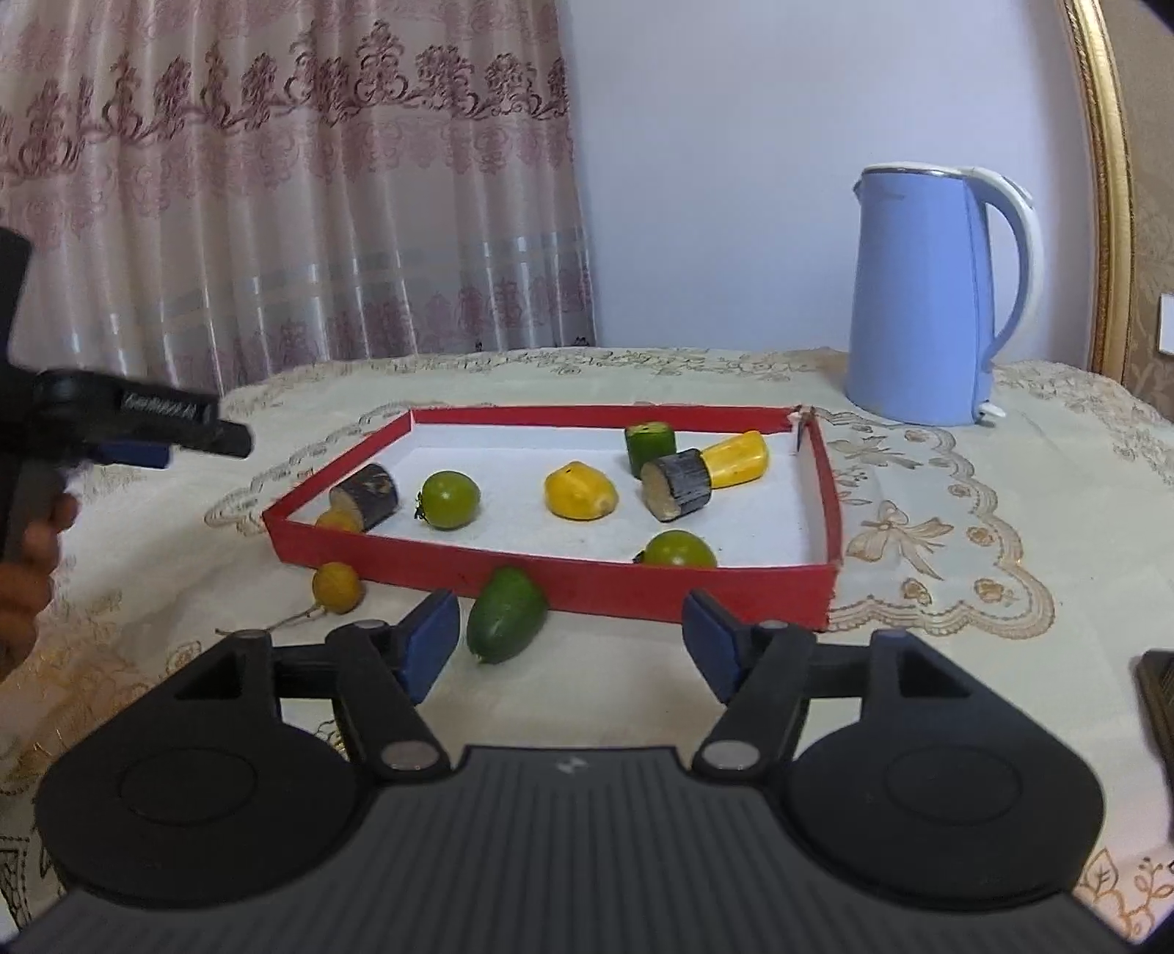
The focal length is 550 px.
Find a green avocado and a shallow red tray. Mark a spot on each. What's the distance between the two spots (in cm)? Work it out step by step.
Green avocado: pixel (507, 617), depth ≈ 21.9 cm
Shallow red tray: pixel (797, 594), depth ≈ 20.8 cm
Offset in the image plane ≈ 12.0 cm
Depth offset = 21.9 − 20.8 = 1.1 cm
Distance = √(offset in the image plane² + depth offset²) = √(12.0² + 1.1²) = 12.1 cm
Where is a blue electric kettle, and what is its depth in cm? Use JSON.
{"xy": [923, 349], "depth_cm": 39.4}
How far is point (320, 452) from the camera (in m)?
0.484
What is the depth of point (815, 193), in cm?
101.3
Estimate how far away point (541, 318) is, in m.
1.445
